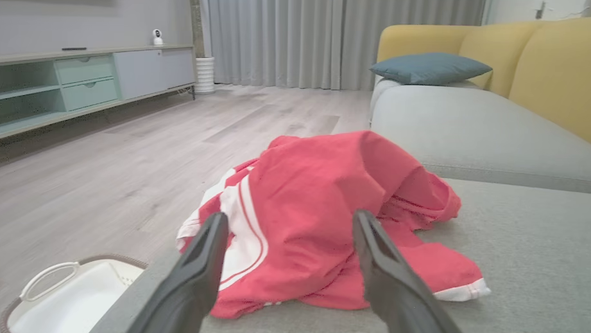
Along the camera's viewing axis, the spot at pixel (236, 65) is 4045 mm out.
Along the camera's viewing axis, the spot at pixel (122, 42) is 2607 mm out.
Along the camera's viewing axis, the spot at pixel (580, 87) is 971 mm out.
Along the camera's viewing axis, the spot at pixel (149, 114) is 2560 mm out.
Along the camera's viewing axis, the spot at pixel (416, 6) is 3376 mm out.
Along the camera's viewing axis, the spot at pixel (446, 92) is 1376 mm out.
